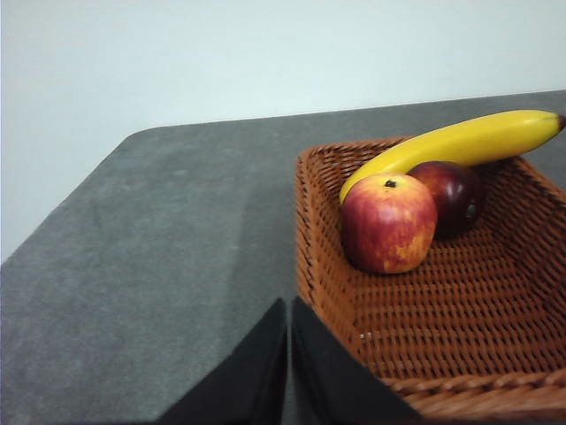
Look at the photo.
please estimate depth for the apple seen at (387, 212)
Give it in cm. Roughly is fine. Its depth is about 28 cm.
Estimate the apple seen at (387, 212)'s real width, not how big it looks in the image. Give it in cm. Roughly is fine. 7 cm wide.
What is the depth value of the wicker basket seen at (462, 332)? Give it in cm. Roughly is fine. Around 26 cm.
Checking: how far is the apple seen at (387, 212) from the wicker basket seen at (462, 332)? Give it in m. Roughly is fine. That's roughly 0.09 m.
